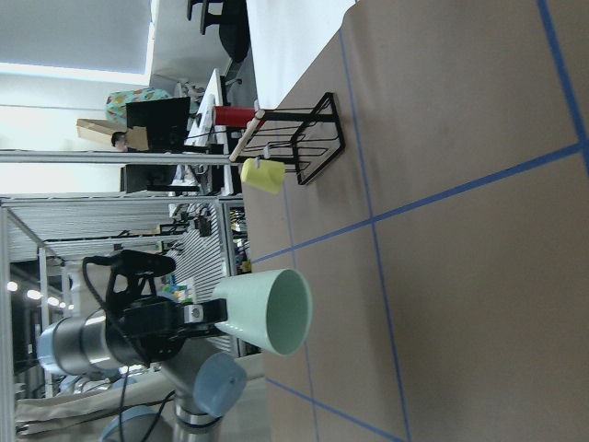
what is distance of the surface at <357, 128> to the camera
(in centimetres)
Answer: 81.9
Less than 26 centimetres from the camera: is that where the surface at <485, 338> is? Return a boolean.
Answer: false
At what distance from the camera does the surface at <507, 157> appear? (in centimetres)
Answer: 52.0
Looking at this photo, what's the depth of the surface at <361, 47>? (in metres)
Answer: 0.787
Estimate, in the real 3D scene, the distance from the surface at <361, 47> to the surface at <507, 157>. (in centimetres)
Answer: 38.7
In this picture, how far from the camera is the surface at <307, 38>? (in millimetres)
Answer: 1093
